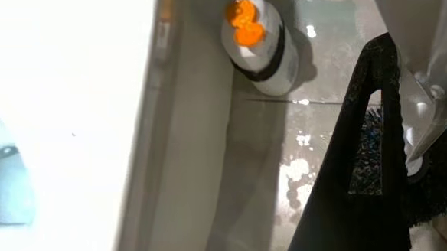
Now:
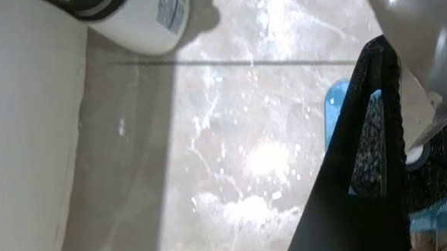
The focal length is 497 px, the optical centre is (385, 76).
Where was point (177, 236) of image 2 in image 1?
[285, 214]
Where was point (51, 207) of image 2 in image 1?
[212, 190]
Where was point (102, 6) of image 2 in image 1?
[268, 73]
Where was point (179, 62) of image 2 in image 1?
[289, 101]
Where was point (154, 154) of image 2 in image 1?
[272, 160]
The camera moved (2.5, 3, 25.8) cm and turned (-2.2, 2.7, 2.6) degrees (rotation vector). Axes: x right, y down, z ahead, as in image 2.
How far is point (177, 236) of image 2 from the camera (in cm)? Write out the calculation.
In image 1: (285, 214)
Lens distortion: small
Corrected for the turn = (285, 214) rotated by (2.2, -2.7, -2.6) degrees = (267, 200)
Shift in x = 267 - 177 = 90 px
Pixels from centre = 267 - 385 = -118 px
Depth = (focal length × move right - pixels from centre × move ahead) / shift = (497 × 2.5 - (-118) × 25.8) / 90 = (1242.5 - (-3044.4)) / 90 = 4286.9 / 90 = 47.6 cm
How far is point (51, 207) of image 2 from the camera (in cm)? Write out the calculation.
In image 1: (212, 190)
Lens distortion: small
Corrected for the turn = (212, 190) rotated by (2.2, -2.7, -2.6) degrees = (192, 180)
Shift in x = 192 - 51 = 141 px
Pixels from centre = 192 - 385 = -193 px
Depth = (focal length × move right - pixels from centre × move ahead) / shift = (497 × 2.5 - (-193) × 25.8) / 141 = (1242.5 - (-4979.4)) / 141 = 6221.9 / 141 = 44.1 cm
